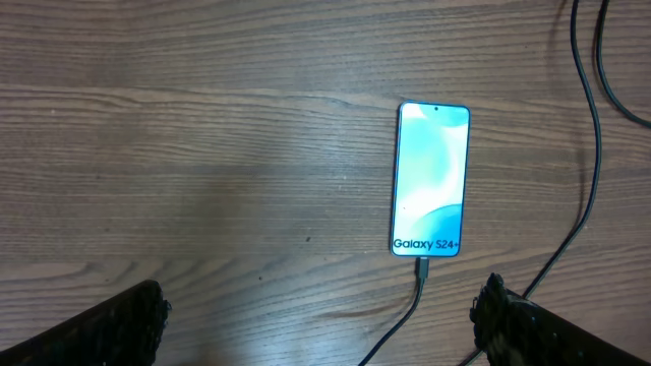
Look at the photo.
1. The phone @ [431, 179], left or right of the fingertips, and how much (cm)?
right 11 cm
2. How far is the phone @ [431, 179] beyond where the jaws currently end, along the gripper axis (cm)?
roughly 24 cm
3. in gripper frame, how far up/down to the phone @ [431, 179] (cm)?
down 7 cm
